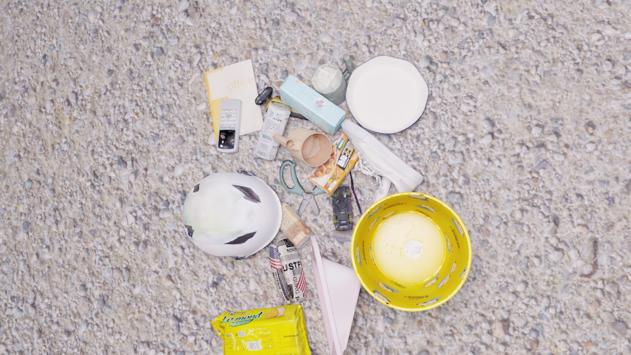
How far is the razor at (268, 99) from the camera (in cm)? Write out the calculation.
Edge pixels: (268, 86), (306, 119)
Physical size across the view ≈ 13.3 cm
Size in pixels = √((306 − 268)² + (119 − 86)²) = 50 px
Focal length ≈ 450 px
Distance from the camera = focal length × physical size / size in pixels = 450 × 13.3 / 50 = 119.7 cm
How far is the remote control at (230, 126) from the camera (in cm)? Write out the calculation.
Edge pixels: (231, 98), (226, 152)
Physical size across the view ≈ 14.8 cm
Size in pixels = √((231 − 226)² + (152 − 98)²) = 54 px
Distance from the camera = focal length × physical size / size in pixels = 450 × 14.8 / 54 = 123.3 cm
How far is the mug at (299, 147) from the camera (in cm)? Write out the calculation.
Edge pixels: (275, 134), (325, 162)
Physical size across the view ≈ 14.4 cm
Size in pixels = √((325 − 275)² + (162 − 134)²) = 57 px
Distance from the camera = focal length × physical size / size in pixels = 450 × 14.4 / 57 = 113.7 cm
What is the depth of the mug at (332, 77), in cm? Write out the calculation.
Edge pixels: (347, 54), (333, 103)
Physical size across the view ≈ 12.9 cm
Size in pixels = √((347 − 333)² + (103 − 54)²) = 51 px
Distance from the camera = focal length × physical size / size in pixels = 450 × 12.9 / 51 = 113.8 cm
